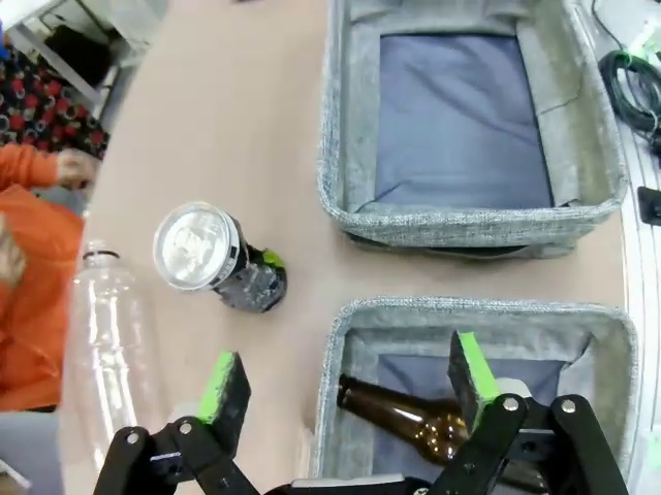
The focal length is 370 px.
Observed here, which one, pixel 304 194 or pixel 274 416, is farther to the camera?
pixel 304 194

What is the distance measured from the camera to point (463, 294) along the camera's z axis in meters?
0.303

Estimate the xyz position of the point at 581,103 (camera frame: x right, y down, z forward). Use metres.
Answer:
(0.216, -0.129, 0.253)

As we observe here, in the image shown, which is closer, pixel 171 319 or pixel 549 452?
pixel 549 452

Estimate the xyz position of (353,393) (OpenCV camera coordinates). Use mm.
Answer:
(17, 104, 264)

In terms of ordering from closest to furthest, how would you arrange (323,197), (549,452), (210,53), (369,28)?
1. (549,452)
2. (323,197)
3. (369,28)
4. (210,53)

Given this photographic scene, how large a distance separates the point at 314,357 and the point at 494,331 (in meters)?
0.150

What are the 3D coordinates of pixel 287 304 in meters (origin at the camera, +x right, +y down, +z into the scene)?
(-0.038, 0.045, 0.327)

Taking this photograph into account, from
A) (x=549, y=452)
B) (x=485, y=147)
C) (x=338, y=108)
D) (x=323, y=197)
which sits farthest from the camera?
(x=485, y=147)

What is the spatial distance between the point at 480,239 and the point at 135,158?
0.392 m

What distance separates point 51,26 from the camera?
1431 millimetres

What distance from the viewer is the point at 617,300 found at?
275 millimetres

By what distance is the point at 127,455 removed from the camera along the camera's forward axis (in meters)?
0.079

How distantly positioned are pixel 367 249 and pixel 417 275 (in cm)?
5.0

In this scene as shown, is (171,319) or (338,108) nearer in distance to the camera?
(338,108)

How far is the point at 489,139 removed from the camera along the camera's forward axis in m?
0.327

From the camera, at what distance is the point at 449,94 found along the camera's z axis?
34.5 centimetres

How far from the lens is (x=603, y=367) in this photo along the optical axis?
24.0 cm

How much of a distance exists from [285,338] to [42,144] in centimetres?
125.3

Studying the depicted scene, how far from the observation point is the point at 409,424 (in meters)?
0.244

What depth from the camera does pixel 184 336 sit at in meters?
0.337

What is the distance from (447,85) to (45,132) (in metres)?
1.293

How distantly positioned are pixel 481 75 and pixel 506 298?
9.14 inches
